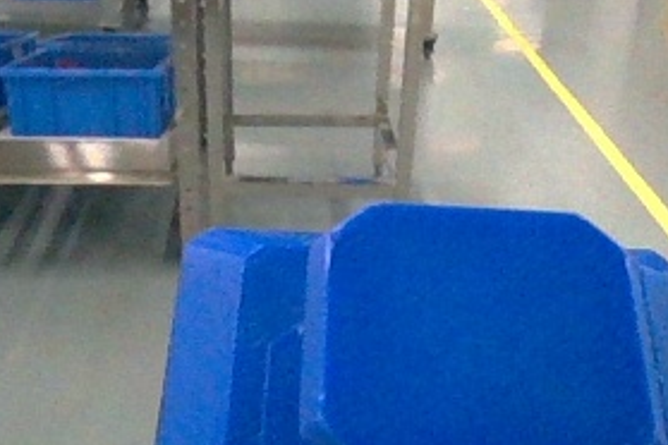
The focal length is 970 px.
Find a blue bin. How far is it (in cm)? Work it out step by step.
Position in the image: (89, 84)
Opposite edges: (5, 86), (171, 86)
Apparent span = 171 - 5 = 166 px
Physical span ~ 35.1 cm
Depth = focal length * physical span / apparent span = 970 * 35.1 / 166 = 205.1 cm
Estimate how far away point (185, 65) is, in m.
2.158
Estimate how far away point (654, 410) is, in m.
0.063
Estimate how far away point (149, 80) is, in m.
2.086
